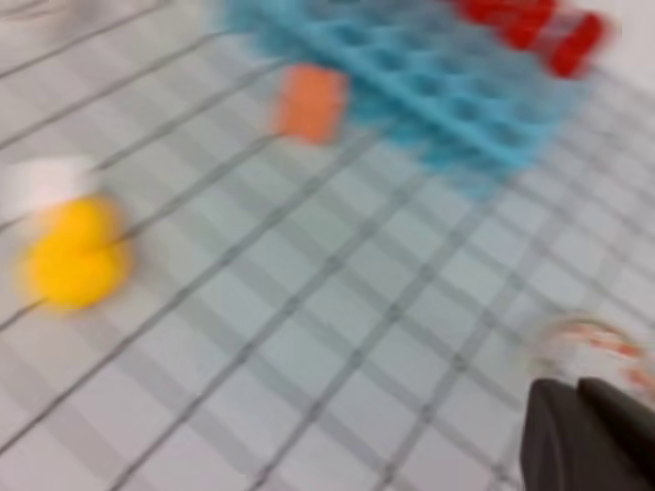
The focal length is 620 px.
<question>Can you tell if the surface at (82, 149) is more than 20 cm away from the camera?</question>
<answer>Yes</answer>
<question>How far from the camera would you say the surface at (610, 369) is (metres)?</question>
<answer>0.349 m</answer>
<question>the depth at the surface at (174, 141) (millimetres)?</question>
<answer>350 mm</answer>
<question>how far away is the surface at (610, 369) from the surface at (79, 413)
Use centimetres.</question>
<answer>27.7 cm</answer>
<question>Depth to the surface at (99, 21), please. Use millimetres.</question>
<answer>387 mm</answer>
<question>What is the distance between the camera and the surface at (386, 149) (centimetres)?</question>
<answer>39.2 cm</answer>
